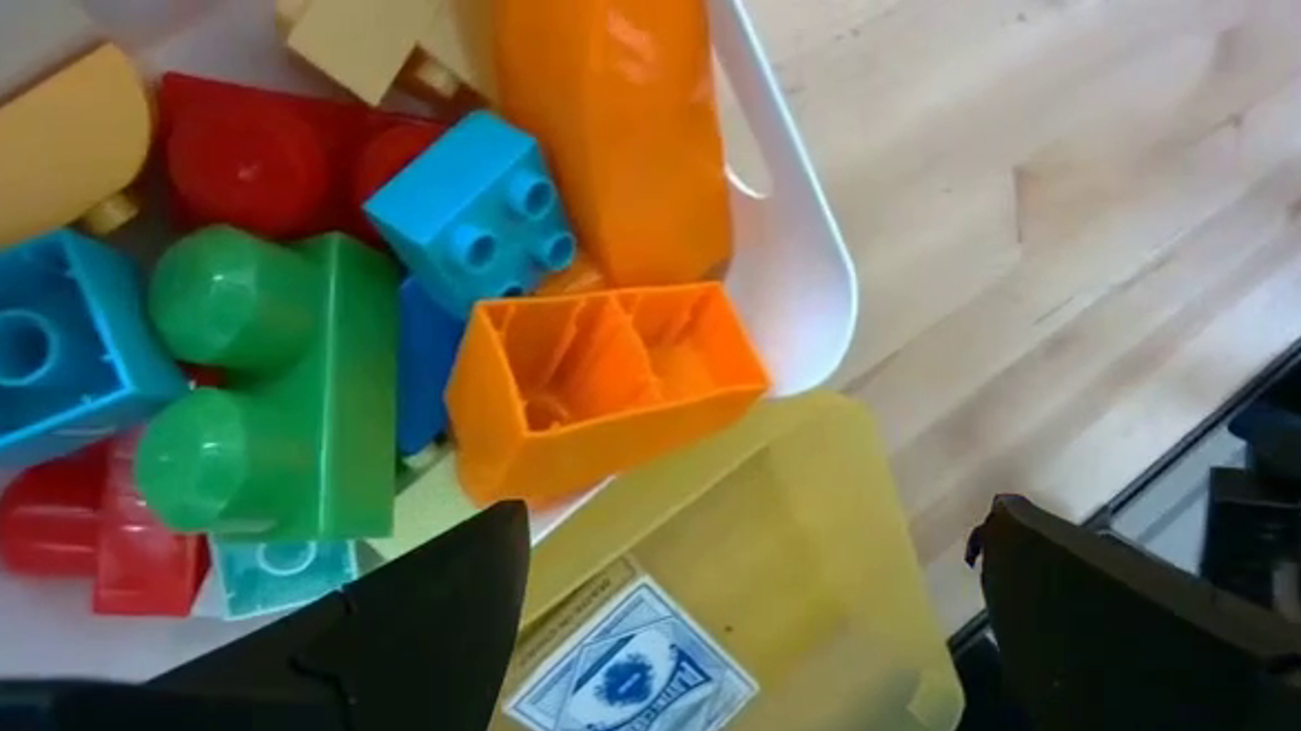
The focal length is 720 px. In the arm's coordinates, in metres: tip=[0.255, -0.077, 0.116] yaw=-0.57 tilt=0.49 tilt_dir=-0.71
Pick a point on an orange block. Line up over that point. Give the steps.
Orange block: at (601, 375)
Spot straight below the gripper: (595, 384)
Gap right in the picture ≈ 0.004 m
Gap up in the picture ≈ 0.000 m
Picture right, in the arm's axes = (cos(yaw), sin(yaw)) = (cos(-0.57), sin(-0.57)) = (0.842, -0.540)
Picture up, in the arm's axes = (-sin(yaw), cos(yaw)) = (0.540, 0.842)
Move = gap right * picture right + gap up * picture up = 0.004 * (0.842, -0.540) + 0.000 * (0.540, 0.842) = (0.003, -0.002) m
Goal = tip + move = (0.255, -0.077) + (0.003, -0.002) = (0.258, -0.079) m
Distance to move = sqrt(0.003^2 + (-0.002)^2) = 0.004 m
Lined up already (within 0.02 m)? 0.004 < 0.02, so yes
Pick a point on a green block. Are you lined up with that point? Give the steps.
Green block: at (267, 450)
Spot straight below the gripper: (595, 384)
Gap right in the picture ≈ -0.067 m
Gap up in the picture ≈ 0.000 m
Picture right, in the arm's axes = (cos(yaw), sin(yaw)) = (cos(-0.57), sin(-0.57)) = (0.842, -0.540)
Picture up, in the arm's axes = (-sin(yaw), cos(yaw)) = (0.540, 0.842)
Move = gap right * picture right + gap up * picture up = -0.067 * (0.842, -0.540) + 0.000 * (0.540, 0.842) = (-0.056, 0.036) m
Goal = tip + move = (0.255, -0.077) + (-0.056, 0.036) = (0.199, -0.041) m
Distance to move = sqrt((-0.056)^2 + 0.036^2) = 0.067 m
Lined up (within 0.02 m)? 0.067 >= 0.02, so no
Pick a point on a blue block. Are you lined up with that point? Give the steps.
Blue block: at (74, 373)
Spot straight below the gripper: (595, 384)
Gap right in the picture ≈ -0.093 m
Gap up in the picture ≈ 0.017 m
Picture right, in the arm's axes = (cos(yaw), sin(yaw)) = (cos(-0.57), sin(-0.57)) = (0.842, -0.540)
Picture up, in the arm's axes = (-sin(yaw), cos(yaw)) = (0.540, 0.842)
Move = gap right * picture right + gap up * picture up = -0.093 * (0.842, -0.540) + 0.017 * (0.540, 0.842) = (-0.069, 0.065) m
Goal = tip + move = (0.255, -0.077) + (-0.069, 0.065) = (0.186, -0.012) m
Distance to move = sqrt((-0.069)^2 + 0.065^2) = 0.095 m
Lined up (within 0.02 m)? 0.095 >= 0.02, so no
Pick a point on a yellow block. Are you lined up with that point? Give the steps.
Yellow block: at (60, 147)
Spot straight below the gripper: (595, 384)
Gap right in the picture ≈ -0.088 m
Gap up in the picture ≈ 0.053 m
Picture right, in the arm's axes = (cos(yaw), sin(yaw)) = (cos(-0.57), sin(-0.57)) = (0.842, -0.540)
Picture up, in the arm's axes = (-sin(yaw), cos(yaw)) = (0.540, 0.842)
Move = gap right * picture right + gap up * picture up = -0.088 * (0.842, -0.540) + 0.053 * (0.540, 0.842) = (-0.045, 0.092) m
Goal = tip + move = (0.255, -0.077) + (-0.045, 0.092) = (0.210, 0.015) m
Distance to move = sqrt((-0.045)^2 + 0.092^2) = 0.102 m
Lined up (within 0.02 m)? 0.102 >= 0.02, so no
